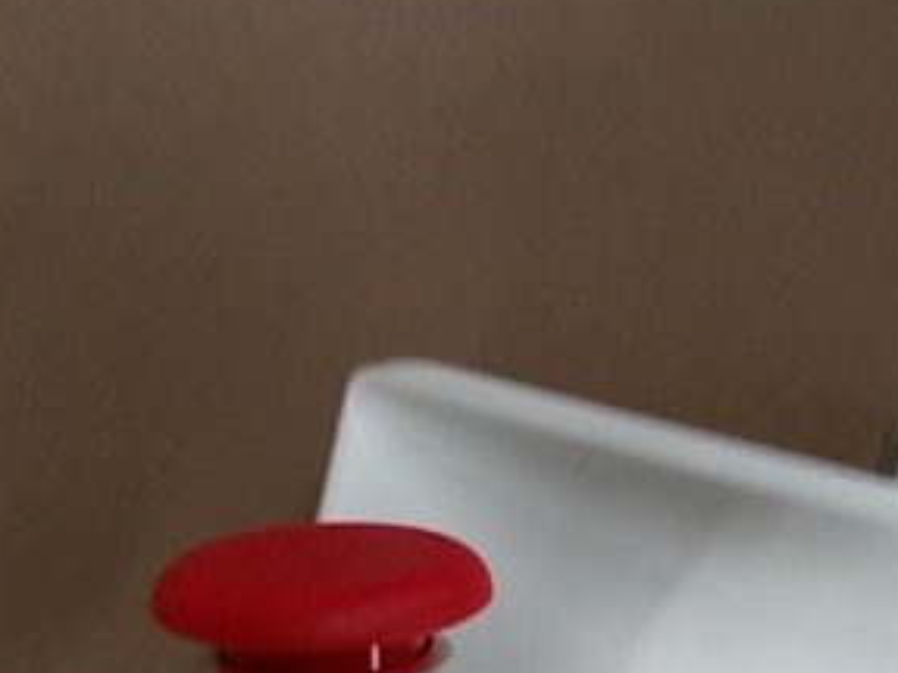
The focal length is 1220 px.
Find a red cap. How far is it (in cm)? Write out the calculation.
Pixel: (336, 605)
Opposite edges: (154, 608), (480, 608)
Size in the image = 480 − 154 = 326 px
True size ≈ 3.6 cm
Distance from the camera = focal length × true size ÷ size in the image = 1220 × 3.6 ÷ 326 = 13.5 cm
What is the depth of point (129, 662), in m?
0.36
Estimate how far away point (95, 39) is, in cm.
32.6
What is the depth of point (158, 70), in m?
0.33
